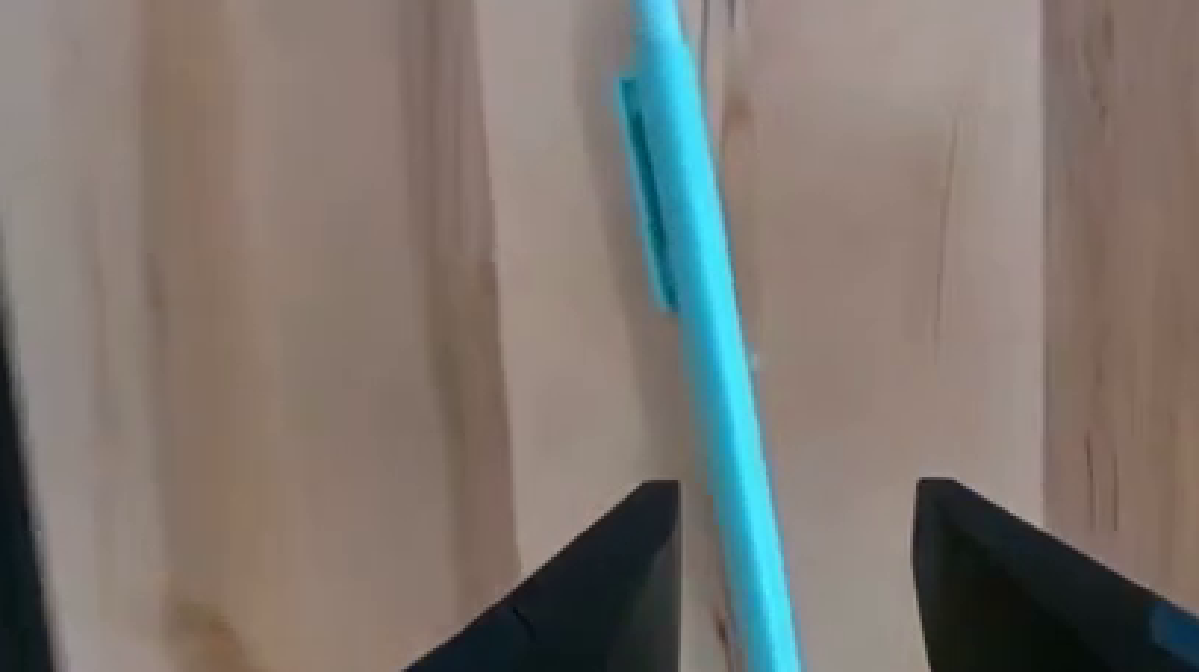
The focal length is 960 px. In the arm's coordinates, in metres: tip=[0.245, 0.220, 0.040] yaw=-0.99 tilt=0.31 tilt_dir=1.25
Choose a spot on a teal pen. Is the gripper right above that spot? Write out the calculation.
Teal pen: at (717, 384)
Going straight down, the gripper lands at: (840, 436)
Gap right in the picture ≈ -0.020 m
Gap up in the picture ≈ 0.008 m
Picture right, in the arm's axes = (cos(yaw), sin(yaw)) = (cos(-0.99), sin(-0.99)) = (0.549, -0.836)
Picture up, in the arm's axes = (-sin(yaw), cos(yaw)) = (0.836, 0.549)
Move = gap right × picture right + gap up × picture up = -0.020 × (0.549, -0.836) + 0.008 × (0.836, 0.549) = (-0.004, 0.021) m
Goal = tip + move = (0.245, 0.220) + (-0.004, 0.021) = (0.241, 0.241) m
Distance to move = √((-0.004)² + 0.021²) = 0.021 m
Lined up (within 0.02 m)? 0.021 ≥ 0.02, so no
